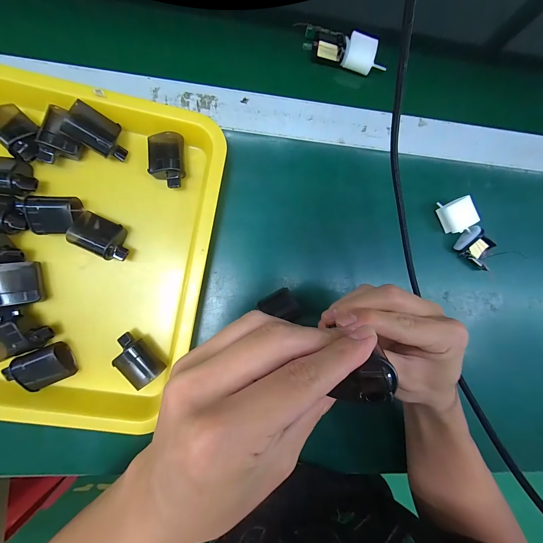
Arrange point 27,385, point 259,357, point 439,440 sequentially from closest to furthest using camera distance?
point 259,357
point 439,440
point 27,385

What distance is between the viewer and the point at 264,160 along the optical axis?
0.30 metres

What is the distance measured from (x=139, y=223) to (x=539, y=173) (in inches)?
20.10

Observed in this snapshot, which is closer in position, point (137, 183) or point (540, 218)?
point (137, 183)

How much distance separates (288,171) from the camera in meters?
0.31

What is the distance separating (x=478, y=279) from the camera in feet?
1.07

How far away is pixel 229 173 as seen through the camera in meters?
0.30

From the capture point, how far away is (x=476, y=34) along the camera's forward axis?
64.1 cm

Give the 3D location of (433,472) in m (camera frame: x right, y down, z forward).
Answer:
(0.153, 0.191, 0.241)

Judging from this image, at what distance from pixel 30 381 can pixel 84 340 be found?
55 millimetres

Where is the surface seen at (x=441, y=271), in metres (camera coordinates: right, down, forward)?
(0.219, -0.001, 0.327)

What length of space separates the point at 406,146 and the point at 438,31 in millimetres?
670

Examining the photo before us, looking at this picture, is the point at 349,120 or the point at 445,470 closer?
the point at 445,470

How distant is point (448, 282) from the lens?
32.7 centimetres

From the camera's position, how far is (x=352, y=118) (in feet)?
1.03

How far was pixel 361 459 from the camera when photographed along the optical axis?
0.31m

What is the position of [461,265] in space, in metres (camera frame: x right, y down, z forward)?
(0.246, -0.007, 0.329)

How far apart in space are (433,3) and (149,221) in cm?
93.6

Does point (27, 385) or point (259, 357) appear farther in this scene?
point (27, 385)

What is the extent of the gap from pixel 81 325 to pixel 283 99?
13.60 inches

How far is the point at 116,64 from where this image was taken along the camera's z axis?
39.2 centimetres

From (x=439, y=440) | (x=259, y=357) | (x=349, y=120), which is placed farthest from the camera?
(x=349, y=120)

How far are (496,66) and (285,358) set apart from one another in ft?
2.54
